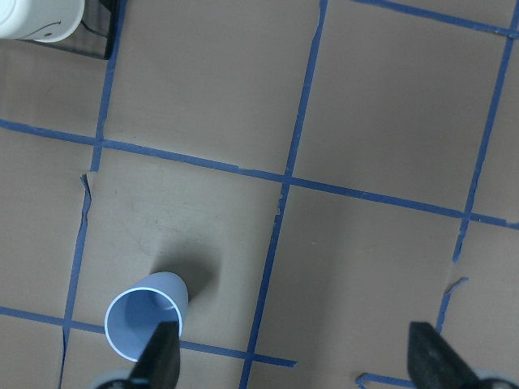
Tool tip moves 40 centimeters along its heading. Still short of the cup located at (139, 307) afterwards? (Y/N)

N

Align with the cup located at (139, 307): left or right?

left

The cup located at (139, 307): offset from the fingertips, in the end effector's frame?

16.1 centimeters left / 10.9 centimeters down / 28.0 centimeters forward

